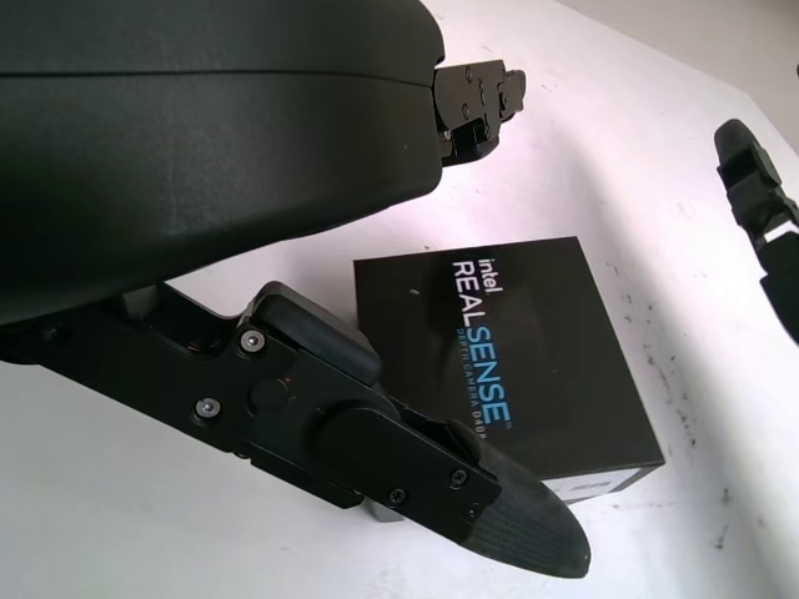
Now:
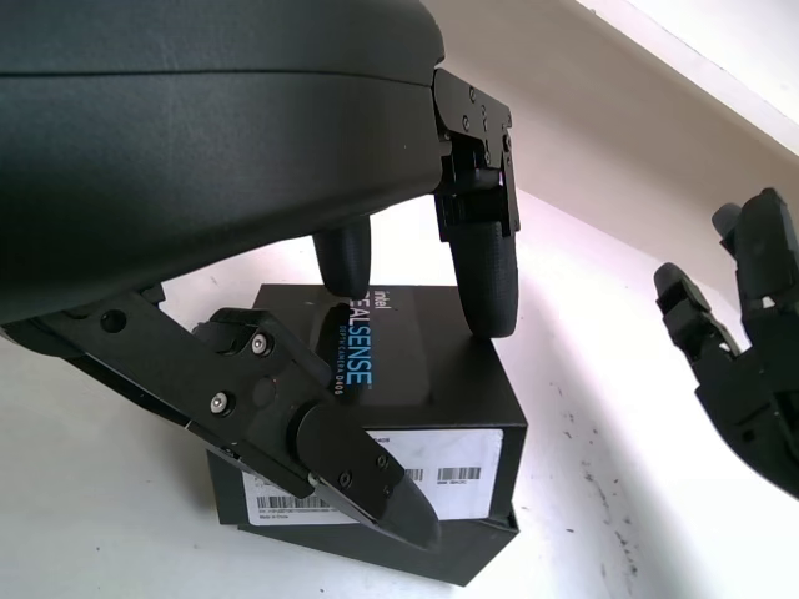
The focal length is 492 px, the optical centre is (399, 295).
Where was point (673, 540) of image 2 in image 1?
[722, 404]
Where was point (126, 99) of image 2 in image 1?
on the gripper
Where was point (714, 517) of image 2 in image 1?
[754, 370]
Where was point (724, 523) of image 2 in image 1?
[762, 374]
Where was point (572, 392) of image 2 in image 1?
[627, 268]
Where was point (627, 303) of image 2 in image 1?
[668, 138]
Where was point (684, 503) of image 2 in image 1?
[730, 363]
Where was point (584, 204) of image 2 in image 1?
[621, 9]
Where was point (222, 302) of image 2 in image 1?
[291, 257]
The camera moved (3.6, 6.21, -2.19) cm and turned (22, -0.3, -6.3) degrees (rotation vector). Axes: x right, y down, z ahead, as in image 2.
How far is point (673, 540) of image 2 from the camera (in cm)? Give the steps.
Same point in image 1: (722, 404)
Lens distortion: small
Corrected for the turn = (722, 404) rotated by (-22, 0.3, 6.3) degrees = (763, 680)
Shift in y = 680 − 540 = 140 px
Pixels from centre = 680 − 295 = 385 px
Depth = (focal length × move down − pixels from centre × move ahead) / shift = (492 × 6.21 − 385 × (-2.19)) / 140 = (3055.32 − (-843.15)) / 140 = 3898.47 / 140 = 27.8 cm
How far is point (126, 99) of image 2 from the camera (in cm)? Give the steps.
Same point in image 1: it moves with the camera, so can't triangulate
Depth ≈ 4.9 cm
